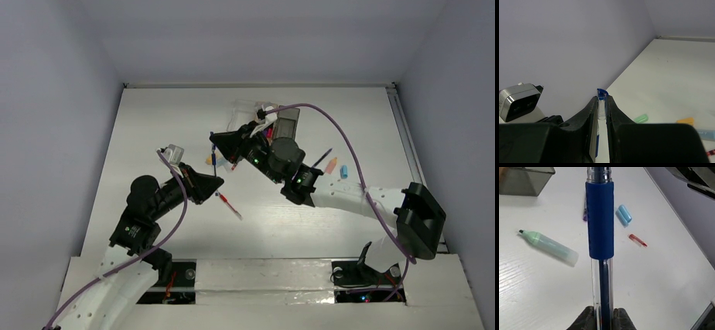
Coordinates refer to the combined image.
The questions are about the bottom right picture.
The actual distance between the tabletop at pixel 499,300 and the containers at pixel 523,176 is close to 19.5 centimetres.
The distance from the blue pen at pixel 601,239 to the point at 531,326 is 29.1 centimetres.
Measured point to point, the point at 559,312 and the point at 621,299 are 13.3 centimetres apart.
The point at 697,323 and the point at 519,174 sit about 46.4 centimetres from each other.
A straight line from the point at 585,327 to the point at 531,234 would be 34.3 centimetres long.
The range from the camera to the blue pen at pixel 601,239 is 10.3 centimetres.
The containers at pixel 523,176 lies at roughly 42.8 centimetres from the camera.
